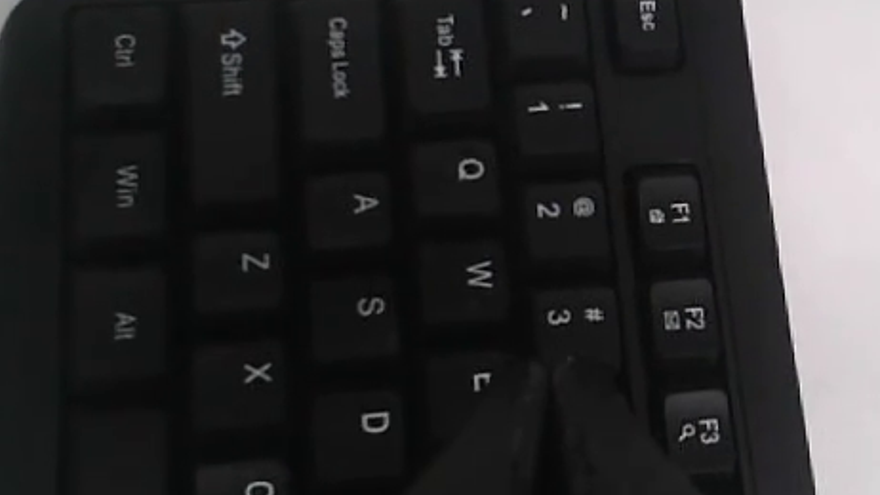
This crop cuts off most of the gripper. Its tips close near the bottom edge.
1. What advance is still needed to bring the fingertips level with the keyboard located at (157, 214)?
5 cm.
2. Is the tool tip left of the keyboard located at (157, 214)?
No.
